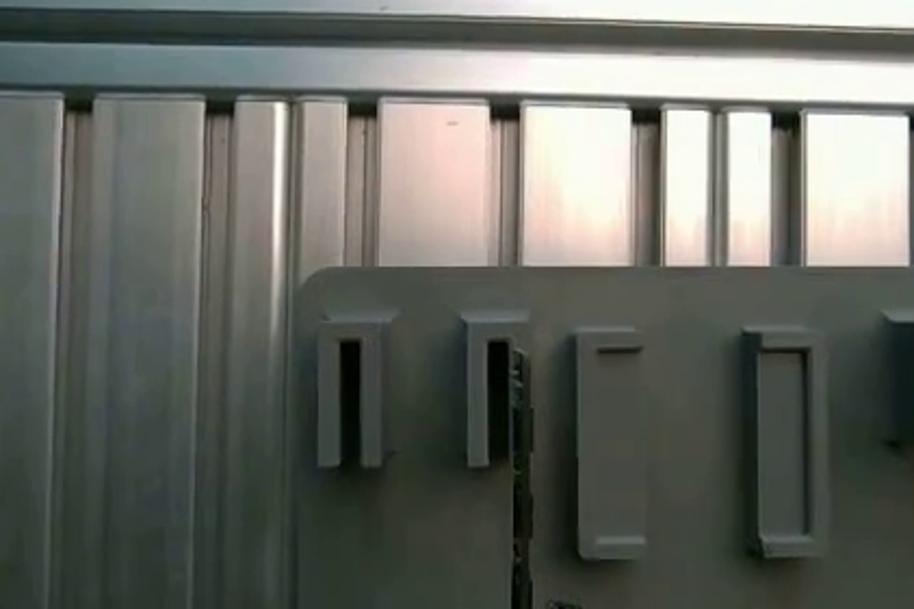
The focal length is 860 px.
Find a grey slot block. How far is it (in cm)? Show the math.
Location: (787, 358)
Edge pixels: (786, 328), (786, 558)
Apparent size = 558 − 328 = 230 px
Actual size ≈ 5.9 cm
Depth = focal length × actual size ÷ apparent size = 860 × 5.9 ÷ 230 = 22.1 cm
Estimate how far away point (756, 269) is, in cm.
23.1
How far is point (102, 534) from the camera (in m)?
0.231
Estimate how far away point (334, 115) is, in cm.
23.6
